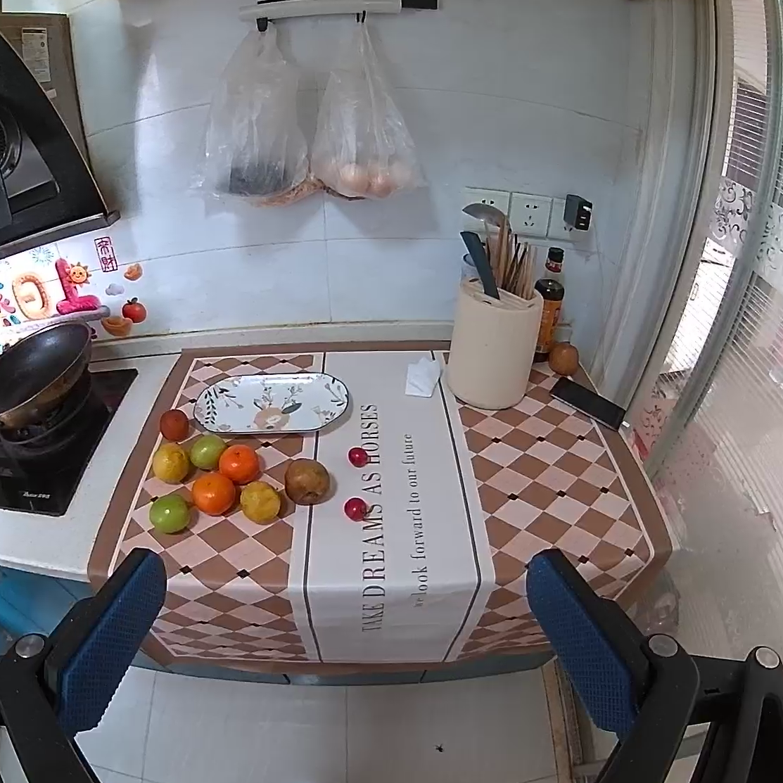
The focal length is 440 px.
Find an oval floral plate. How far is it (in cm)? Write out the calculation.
Position in the image: (304, 402)
Edge pixels: (194, 405), (347, 401)
Span in the image = sqrt((347 - 194)**2 + (405 - 401)**2) = 153 px
Real span ~ 28.1 cm
Distance = focal length * real span / span in the image = 440 * 28.1 / 153 = 80.8 cm
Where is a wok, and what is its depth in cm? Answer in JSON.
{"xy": [30, 379], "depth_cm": 77.5}
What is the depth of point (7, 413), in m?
0.585
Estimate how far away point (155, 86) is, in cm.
53.9
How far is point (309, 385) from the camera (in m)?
0.808
